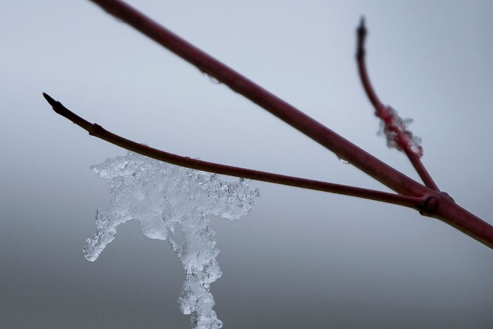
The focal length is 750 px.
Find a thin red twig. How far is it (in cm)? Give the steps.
Pixel: (234, 171)
Endpoints: (48, 102), (420, 207)
Apparent size = √((420 - 48)² + (207 - 102)²) = 387 px
Physical size ≈ 6.9 cm
Distance from the camera = focal length × physical size / apparent size = 750 × 6.9 / 387 = 13.4 cm
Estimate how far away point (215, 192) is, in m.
0.190
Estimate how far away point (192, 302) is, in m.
0.191
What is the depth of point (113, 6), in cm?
12.1
